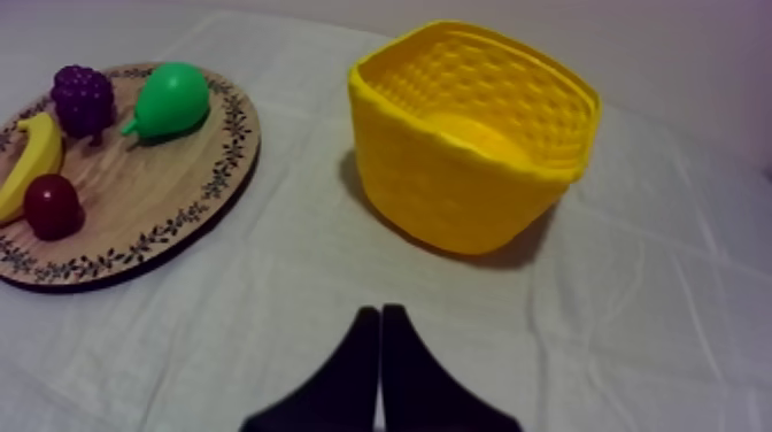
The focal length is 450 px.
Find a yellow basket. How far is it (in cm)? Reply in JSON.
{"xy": [476, 114], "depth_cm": 46.7}
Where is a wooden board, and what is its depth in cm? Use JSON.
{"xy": [154, 187], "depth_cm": 32.8}
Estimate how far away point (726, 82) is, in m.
0.549
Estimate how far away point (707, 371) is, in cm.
31.6
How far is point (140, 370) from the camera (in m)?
0.234
